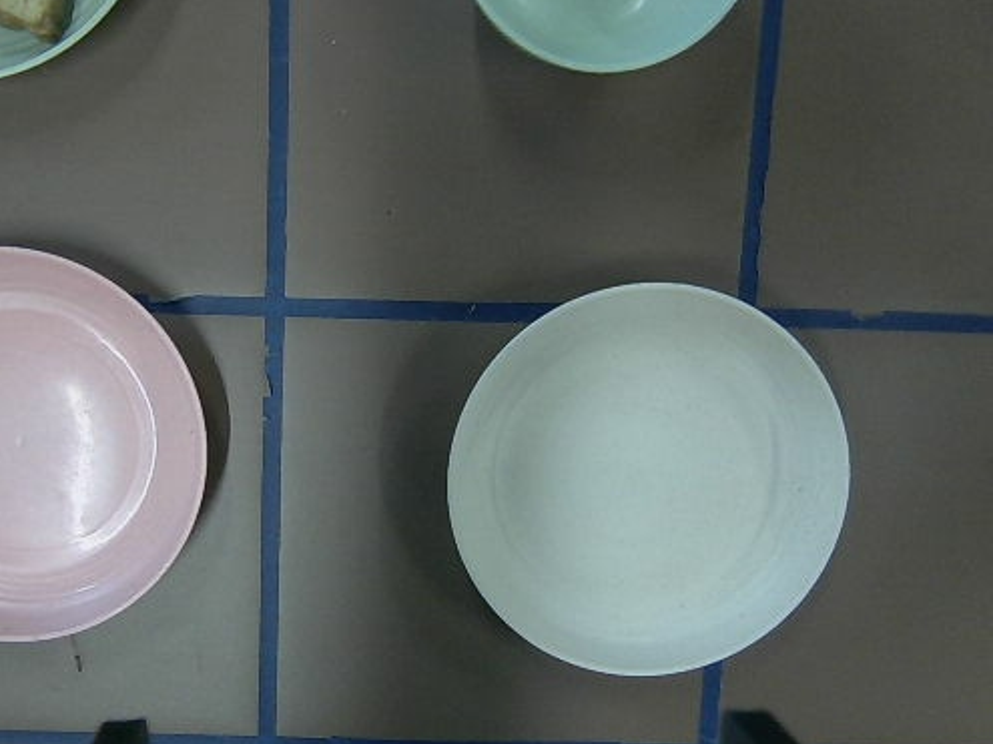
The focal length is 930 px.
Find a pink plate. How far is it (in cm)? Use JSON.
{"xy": [5, 442], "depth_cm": 49.3}
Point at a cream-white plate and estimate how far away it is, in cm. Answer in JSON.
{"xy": [646, 476], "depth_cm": 48.9}
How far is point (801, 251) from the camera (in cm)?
47.7
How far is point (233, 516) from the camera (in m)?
0.499
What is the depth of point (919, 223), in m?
0.475
